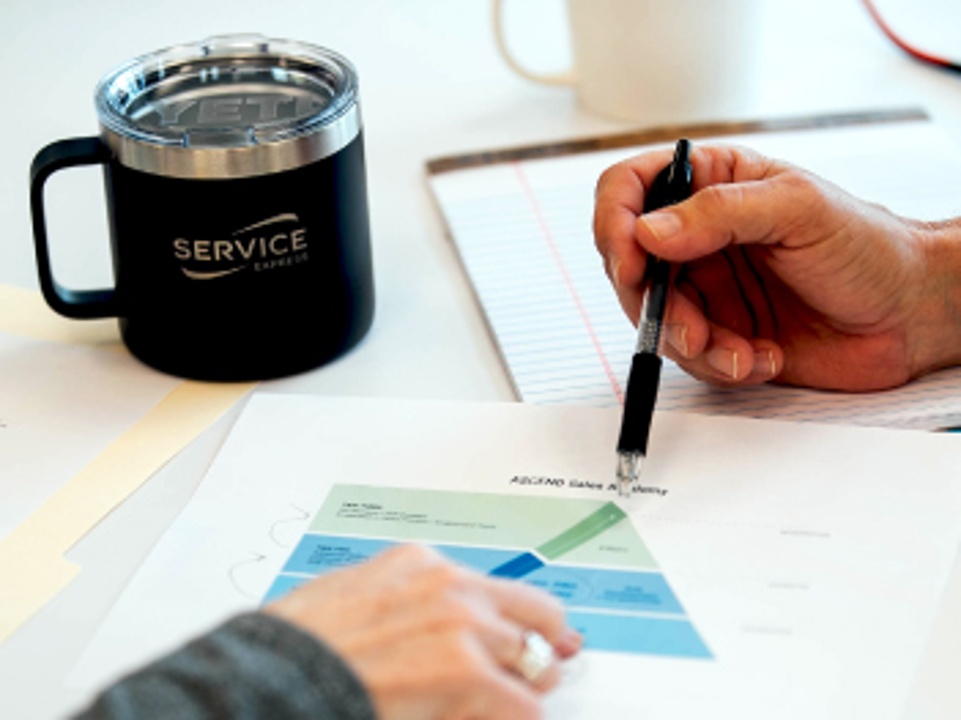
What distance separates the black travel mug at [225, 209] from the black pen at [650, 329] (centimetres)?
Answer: approx. 15.2 centimetres
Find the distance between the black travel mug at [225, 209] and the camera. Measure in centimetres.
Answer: approx. 70.9 centimetres
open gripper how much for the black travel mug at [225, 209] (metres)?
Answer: approx. 0.120 metres
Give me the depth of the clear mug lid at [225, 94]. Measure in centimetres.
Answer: approx. 74.2 centimetres
